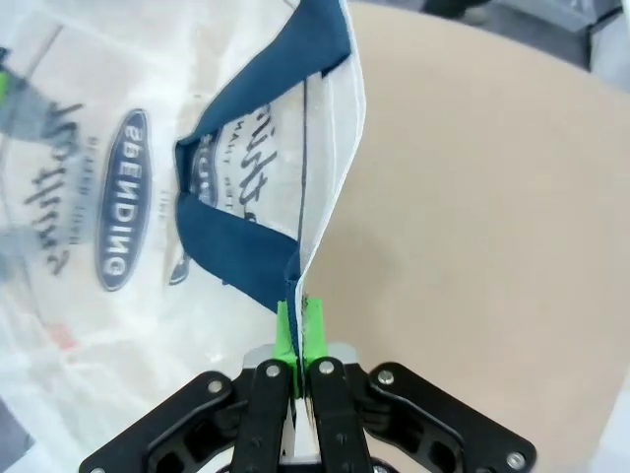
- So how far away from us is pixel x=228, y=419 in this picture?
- 94 mm.
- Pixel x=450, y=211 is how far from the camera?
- Maybe 394 mm.
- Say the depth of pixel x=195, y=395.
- That's 91 mm.
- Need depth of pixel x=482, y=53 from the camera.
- Close to 384 mm.
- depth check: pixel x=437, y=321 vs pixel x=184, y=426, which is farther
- It would be pixel x=437, y=321.
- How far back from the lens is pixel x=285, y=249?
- Approximately 160 mm.
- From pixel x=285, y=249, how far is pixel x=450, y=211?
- Approximately 292 mm.
